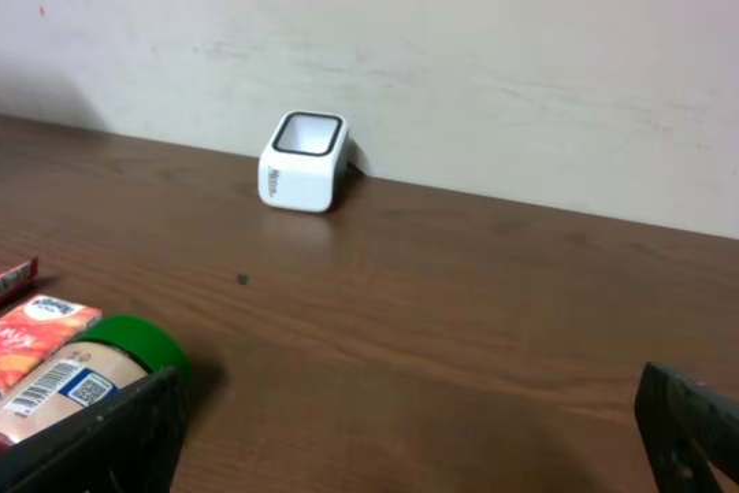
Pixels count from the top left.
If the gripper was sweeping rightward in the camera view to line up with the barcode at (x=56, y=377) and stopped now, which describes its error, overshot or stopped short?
overshot
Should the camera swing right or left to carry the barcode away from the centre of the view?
right
